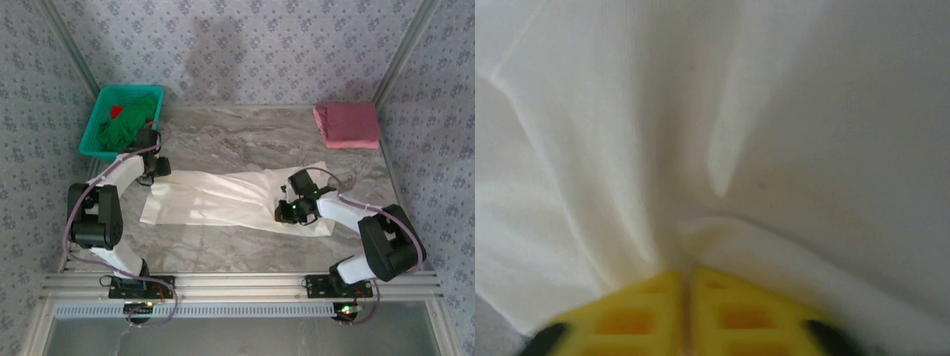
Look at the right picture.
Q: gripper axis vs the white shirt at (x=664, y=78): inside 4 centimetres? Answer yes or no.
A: No
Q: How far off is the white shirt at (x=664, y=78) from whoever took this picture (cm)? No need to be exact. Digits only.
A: 9
